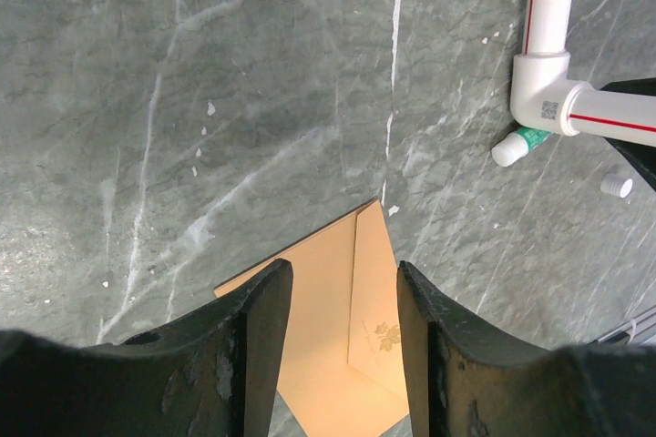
The envelope sits 18 cm from the gripper's fingertips.
